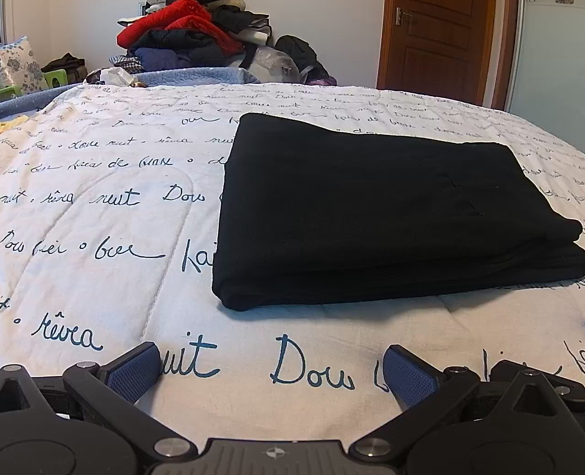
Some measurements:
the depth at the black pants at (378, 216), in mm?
177
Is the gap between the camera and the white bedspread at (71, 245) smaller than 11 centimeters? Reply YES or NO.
NO
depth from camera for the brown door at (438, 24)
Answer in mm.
1936
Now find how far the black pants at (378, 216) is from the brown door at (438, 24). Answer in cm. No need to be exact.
254
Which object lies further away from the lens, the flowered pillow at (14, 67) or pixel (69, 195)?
flowered pillow at (14, 67)
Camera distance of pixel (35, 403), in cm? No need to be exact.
6
